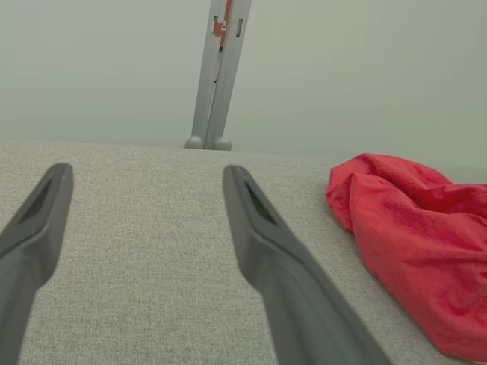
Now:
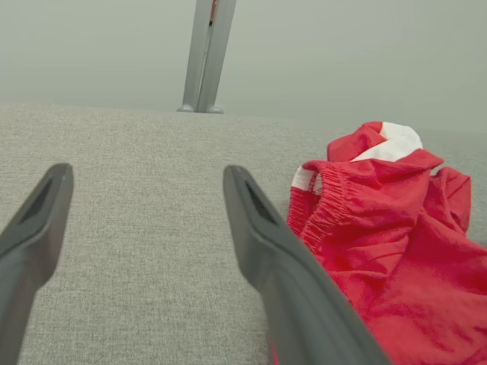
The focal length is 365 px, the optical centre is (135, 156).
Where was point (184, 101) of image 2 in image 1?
[193, 132]
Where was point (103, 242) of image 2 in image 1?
[124, 287]
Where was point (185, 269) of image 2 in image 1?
[202, 315]
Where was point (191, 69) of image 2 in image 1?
[200, 101]
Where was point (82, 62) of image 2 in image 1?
[95, 94]
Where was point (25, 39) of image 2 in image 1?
[41, 73]
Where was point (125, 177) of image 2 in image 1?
[142, 220]
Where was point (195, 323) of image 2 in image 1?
out of view
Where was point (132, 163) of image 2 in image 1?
[148, 205]
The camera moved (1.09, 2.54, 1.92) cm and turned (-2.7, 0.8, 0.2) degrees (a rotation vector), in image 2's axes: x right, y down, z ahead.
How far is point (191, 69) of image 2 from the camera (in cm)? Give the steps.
Match in image 1: (200, 101)
Lens distortion: small
Corrected for the turn = (200, 101) rotated by (2.7, -0.8, -0.2) degrees = (195, 83)
Disparity in y = 83 - 69 = 14 px
Pixels from centre = 83 - 156 = -73 px
Depth = (focal length * move down - pixels from centre * move ahead) / disparity = (365 * 2.54 - (-73) * 1.92) / 14 = (927.1 - (-140.16)) / 14 = 1067.26 / 14 = 76.2 cm
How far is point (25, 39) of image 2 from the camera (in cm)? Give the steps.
Match in image 1: (41, 73)
Lens distortion: small
Corrected for the turn = (41, 73) rotated by (2.7, -0.8, -0.2) degrees = (34, 55)
Disparity in y = 55 - 39 = 16 px
Pixels from centre = 55 - 156 = -101 px
Depth = (focal length * move down - pixels from centre * move ahead) / disparity = (365 * 2.54 - (-101) * 1.92) / 16 = (927.1 - (-193.92)) / 16 = 1121.02 / 16 = 70.1 cm
